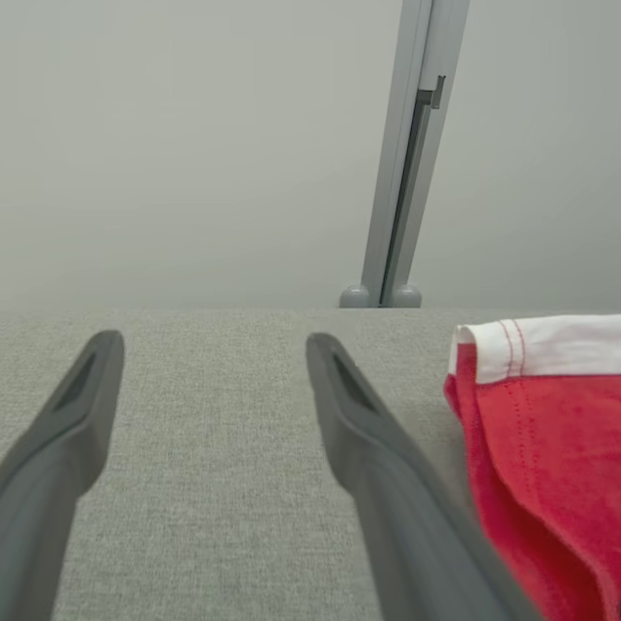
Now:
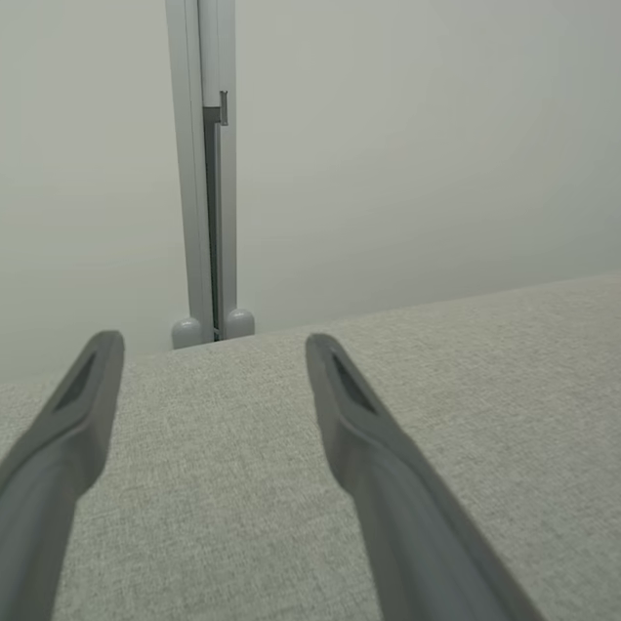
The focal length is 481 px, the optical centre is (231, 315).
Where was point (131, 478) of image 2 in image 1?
hidden
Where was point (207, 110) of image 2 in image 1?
[421, 93]
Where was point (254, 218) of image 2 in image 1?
[443, 200]
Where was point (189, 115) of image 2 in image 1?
[403, 96]
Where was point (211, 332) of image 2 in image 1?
[377, 301]
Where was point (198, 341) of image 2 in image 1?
[363, 307]
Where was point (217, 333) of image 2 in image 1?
[383, 302]
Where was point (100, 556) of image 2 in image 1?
hidden
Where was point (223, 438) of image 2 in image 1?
[428, 379]
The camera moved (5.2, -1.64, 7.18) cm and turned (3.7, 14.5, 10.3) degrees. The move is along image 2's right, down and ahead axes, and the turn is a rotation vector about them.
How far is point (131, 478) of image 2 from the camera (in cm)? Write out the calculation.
In image 1: hidden, so can't triangulate
Estimated depth ≈ 20.3 cm
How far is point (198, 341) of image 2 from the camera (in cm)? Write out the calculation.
In image 1: (363, 307)
Lens distortion: small
Without the rotation = (363, 307) rotated by (-3.7, -14.5, -10.3) degrees = (238, 326)
Shift in x = 238 − 198 = 40 px
Pixels from centre = 238 − 231 = 7 px
Depth = (focal length × move right − pixels from centre × move ahead) / shift = (481 × 5.2 − 7 × 7.18) / 40 = (2501.2 − 50.26) / 40 = 2450.94 / 40 = 61.3 cm
